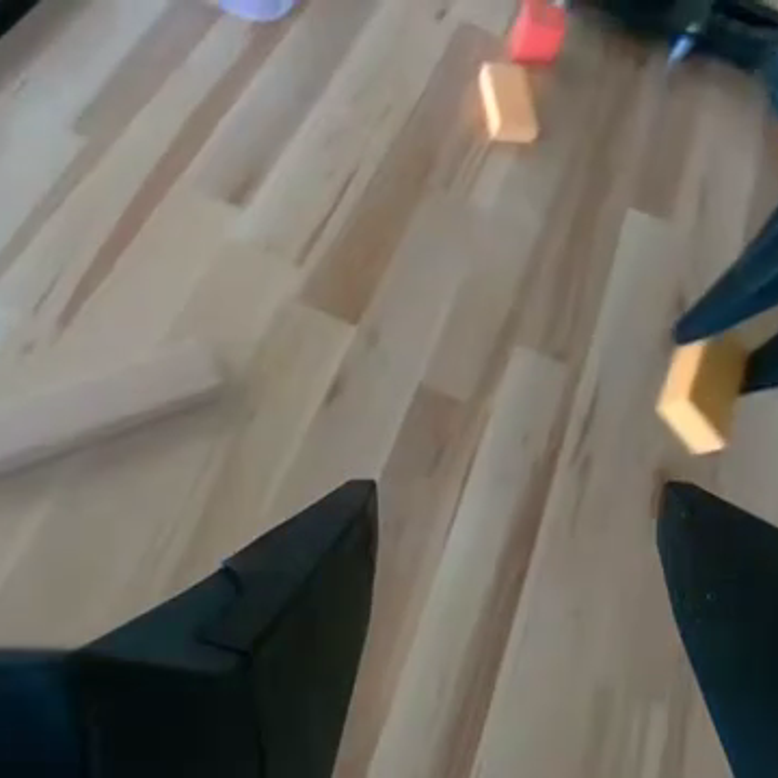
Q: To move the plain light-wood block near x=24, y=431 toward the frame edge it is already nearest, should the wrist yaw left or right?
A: right
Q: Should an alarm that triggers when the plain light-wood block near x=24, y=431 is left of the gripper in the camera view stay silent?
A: no
